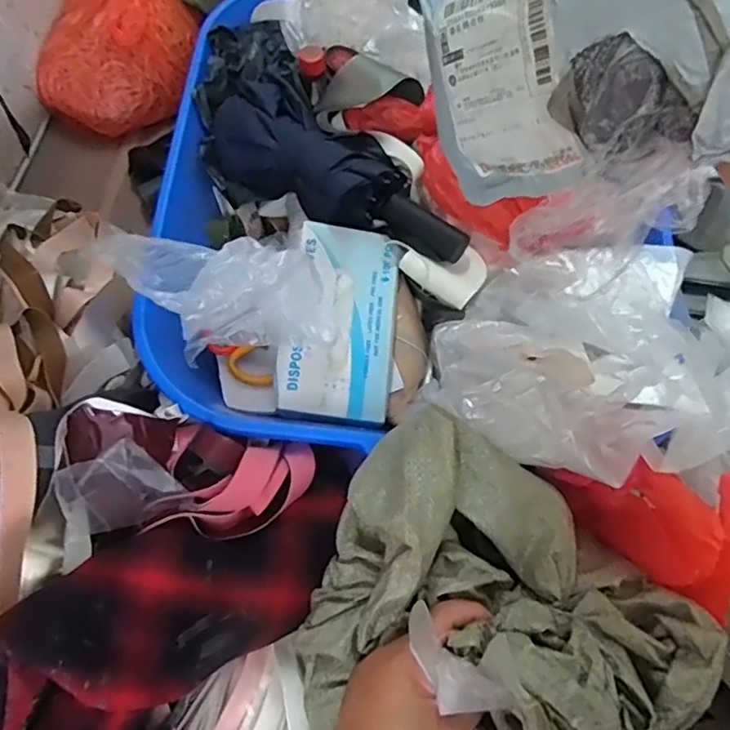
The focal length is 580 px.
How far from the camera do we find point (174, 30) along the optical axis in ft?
2.679

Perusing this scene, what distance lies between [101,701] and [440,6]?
480mm

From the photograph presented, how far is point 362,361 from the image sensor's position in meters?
0.564

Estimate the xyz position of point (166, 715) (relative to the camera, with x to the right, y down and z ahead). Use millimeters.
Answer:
(-164, 290, 478)

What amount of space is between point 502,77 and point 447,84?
4.1cm

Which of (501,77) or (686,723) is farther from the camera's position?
(686,723)

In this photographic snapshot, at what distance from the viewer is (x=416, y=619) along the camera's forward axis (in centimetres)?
35.9

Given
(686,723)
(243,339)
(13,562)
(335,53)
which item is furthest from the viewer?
(335,53)

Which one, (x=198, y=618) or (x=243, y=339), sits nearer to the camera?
(x=198, y=618)

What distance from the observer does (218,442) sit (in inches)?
18.76

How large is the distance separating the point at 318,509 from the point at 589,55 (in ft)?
1.236

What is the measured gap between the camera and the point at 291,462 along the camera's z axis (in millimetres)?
482

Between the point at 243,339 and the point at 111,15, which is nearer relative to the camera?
the point at 243,339

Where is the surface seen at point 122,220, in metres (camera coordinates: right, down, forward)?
(-0.329, -0.196, 0.784)

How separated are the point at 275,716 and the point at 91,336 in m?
0.377

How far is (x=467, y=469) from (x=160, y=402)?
0.276 m

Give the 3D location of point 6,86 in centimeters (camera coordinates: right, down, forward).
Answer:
(-47.3, -36.7, 76.1)

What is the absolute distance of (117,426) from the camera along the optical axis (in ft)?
1.543

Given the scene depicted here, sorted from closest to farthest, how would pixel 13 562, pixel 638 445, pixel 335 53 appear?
pixel 13 562, pixel 638 445, pixel 335 53

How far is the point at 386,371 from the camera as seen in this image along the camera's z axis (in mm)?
575

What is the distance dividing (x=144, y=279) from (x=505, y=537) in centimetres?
37.6

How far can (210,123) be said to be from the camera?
25.72 inches

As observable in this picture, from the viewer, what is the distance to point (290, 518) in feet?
1.563
